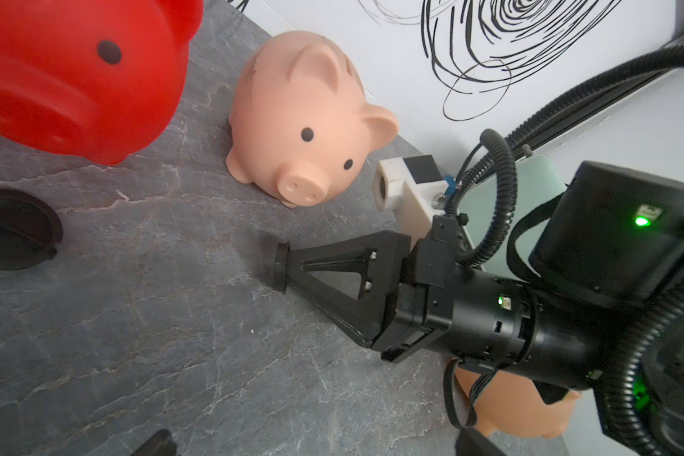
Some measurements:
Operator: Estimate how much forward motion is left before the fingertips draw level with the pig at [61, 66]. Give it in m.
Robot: approximately 0.06 m
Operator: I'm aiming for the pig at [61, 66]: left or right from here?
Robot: left
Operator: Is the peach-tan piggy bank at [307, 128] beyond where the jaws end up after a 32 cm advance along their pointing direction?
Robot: no
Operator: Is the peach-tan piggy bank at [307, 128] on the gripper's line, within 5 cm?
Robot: no
